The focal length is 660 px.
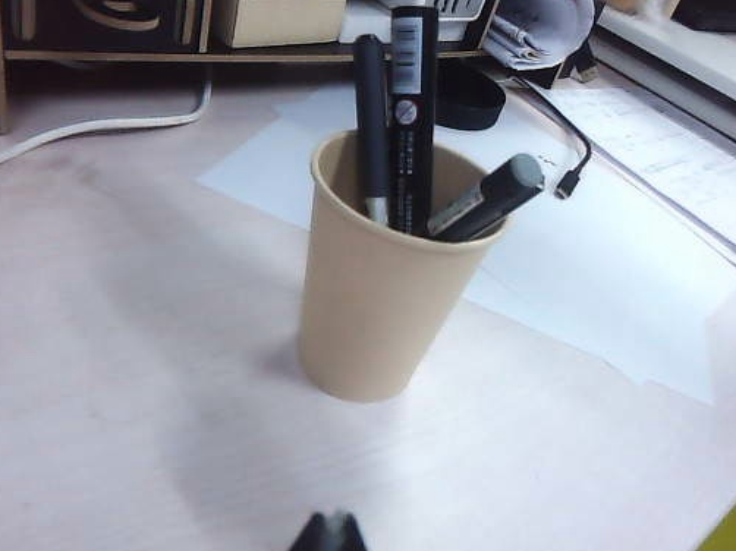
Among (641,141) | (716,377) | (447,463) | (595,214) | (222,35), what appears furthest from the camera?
(641,141)

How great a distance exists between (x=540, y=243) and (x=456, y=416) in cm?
16.6

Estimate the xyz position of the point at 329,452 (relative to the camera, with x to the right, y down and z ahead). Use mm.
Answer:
(-15, 67, 253)

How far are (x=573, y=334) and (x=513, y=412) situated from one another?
0.076 metres

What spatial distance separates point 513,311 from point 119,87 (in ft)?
0.915

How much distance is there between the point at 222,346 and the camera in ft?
0.919

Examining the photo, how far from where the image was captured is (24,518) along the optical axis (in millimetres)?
208

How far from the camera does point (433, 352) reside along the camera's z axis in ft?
1.012

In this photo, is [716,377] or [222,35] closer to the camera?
[716,377]

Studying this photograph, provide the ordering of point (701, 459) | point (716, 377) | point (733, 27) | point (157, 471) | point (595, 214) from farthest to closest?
1. point (733, 27)
2. point (595, 214)
3. point (716, 377)
4. point (701, 459)
5. point (157, 471)

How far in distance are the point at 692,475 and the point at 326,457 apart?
165 millimetres

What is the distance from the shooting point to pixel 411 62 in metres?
0.220

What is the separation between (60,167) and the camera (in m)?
0.346

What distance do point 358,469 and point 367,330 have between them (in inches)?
2.16

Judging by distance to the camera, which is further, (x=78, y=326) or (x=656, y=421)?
(x=656, y=421)

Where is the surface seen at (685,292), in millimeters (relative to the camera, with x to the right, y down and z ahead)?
(198, 11, 408)

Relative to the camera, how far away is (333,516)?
0.233 m

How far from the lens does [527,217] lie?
0.431m

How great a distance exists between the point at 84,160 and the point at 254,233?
9.8 cm

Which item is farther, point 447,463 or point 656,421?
point 656,421

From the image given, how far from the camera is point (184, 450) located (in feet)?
0.783

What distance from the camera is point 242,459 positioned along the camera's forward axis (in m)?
0.242

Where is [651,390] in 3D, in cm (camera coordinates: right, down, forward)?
(14.2, 5.8, 32.7)
